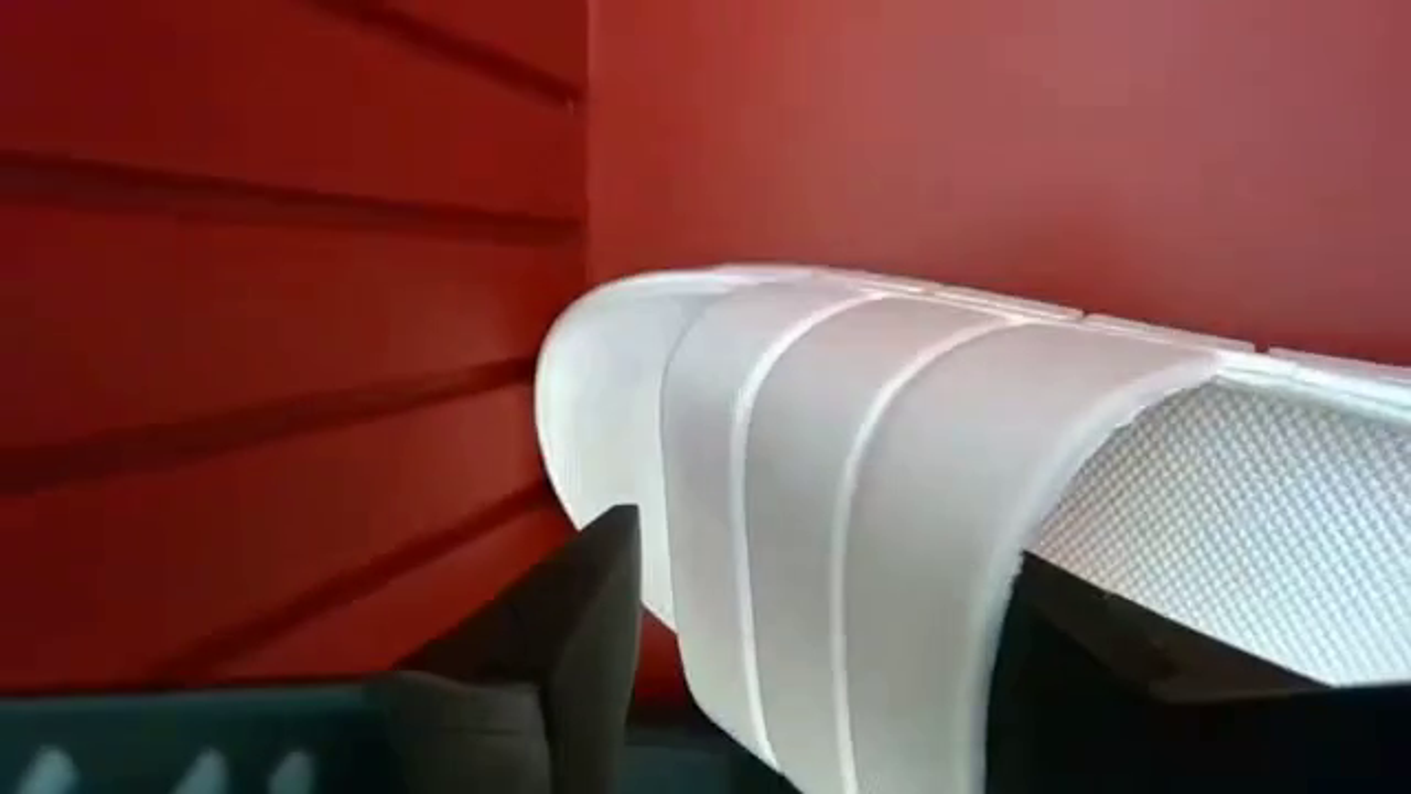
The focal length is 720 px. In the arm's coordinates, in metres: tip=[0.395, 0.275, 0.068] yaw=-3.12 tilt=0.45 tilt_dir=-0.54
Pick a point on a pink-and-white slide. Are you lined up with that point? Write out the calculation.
Pink-and-white slide: pixel (927, 530)
Going straight down, the gripper lands at: (777, 528)
Offset right in the picture ≈ 0.023 m
Offset up in the picture ≈ 0.007 m
Picture right, in the arm's axes = (cos(yaw), sin(yaw)) = (cos(-3.12), sin(-3.12)) = (-1.000, -0.022)
Picture up, in the arm's axes = (-sin(yaw), cos(yaw)) = (0.022, -1.000)
Move = offset right * picture right + offset up * picture up = 0.023 * (-1.000, -0.022) + 0.007 * (0.022, -1.000) = (-0.023, -0.008) m
Target = tip + move = (0.395, 0.275) + (-0.023, -0.008) = (0.372, 0.267) m
Length of the move = sqrt((-0.023)^2 + (-0.008)^2) = 0.024 m
Lined up (within 0.02 m)? 0.024 >= 0.02, so no
